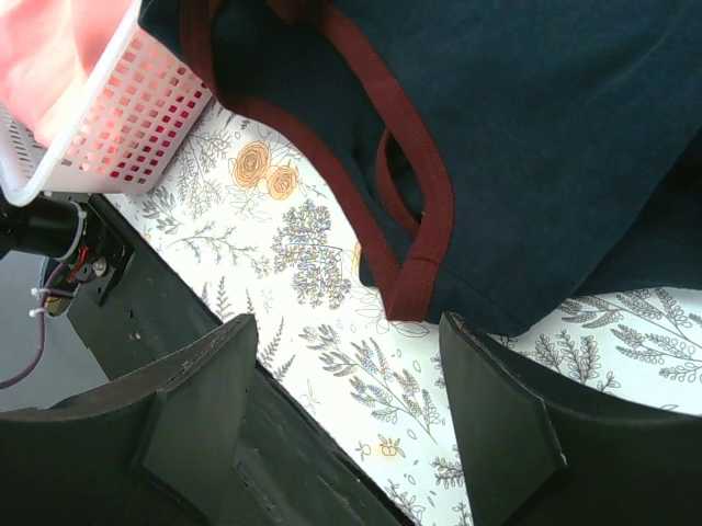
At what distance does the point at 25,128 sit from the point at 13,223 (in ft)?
0.306

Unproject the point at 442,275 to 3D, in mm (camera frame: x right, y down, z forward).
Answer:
(42, 4, 201)

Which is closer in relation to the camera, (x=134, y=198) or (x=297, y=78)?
(x=297, y=78)

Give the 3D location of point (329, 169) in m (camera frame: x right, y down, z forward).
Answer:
(-0.014, -0.062, 0.273)

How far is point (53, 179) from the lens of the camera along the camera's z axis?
320mm

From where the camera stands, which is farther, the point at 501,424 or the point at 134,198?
the point at 134,198

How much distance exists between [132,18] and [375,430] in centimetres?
30.0

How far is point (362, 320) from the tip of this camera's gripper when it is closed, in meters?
0.118

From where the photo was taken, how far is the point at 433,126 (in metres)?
0.214

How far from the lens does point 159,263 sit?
0.393 m

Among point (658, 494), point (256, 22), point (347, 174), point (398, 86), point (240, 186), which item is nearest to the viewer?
point (658, 494)

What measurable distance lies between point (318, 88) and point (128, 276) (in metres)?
0.266

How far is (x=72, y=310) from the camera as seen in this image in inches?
18.03

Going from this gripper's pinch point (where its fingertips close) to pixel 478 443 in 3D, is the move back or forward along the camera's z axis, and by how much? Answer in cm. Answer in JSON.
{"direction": "back", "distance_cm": 4.5}

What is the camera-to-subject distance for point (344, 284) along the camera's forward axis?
0.278m

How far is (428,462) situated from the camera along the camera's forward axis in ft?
0.754

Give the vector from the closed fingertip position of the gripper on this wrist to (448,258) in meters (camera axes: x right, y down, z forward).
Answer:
(0.047, -0.024, 0.054)

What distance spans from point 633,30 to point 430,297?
0.426ft

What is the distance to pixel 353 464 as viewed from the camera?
0.255m

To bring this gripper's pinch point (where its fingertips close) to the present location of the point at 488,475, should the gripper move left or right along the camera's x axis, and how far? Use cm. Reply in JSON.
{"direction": "right", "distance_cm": 3.2}

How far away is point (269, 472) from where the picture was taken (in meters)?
0.285

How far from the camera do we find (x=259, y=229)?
0.328 metres

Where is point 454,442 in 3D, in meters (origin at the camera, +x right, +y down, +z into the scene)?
(0.054, 0.091, 0.224)

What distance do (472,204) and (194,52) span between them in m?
0.182

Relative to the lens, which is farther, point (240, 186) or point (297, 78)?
point (240, 186)

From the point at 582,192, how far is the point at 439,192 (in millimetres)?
68

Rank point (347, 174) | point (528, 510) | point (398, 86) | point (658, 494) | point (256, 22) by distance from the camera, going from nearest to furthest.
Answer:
point (658, 494), point (528, 510), point (398, 86), point (347, 174), point (256, 22)
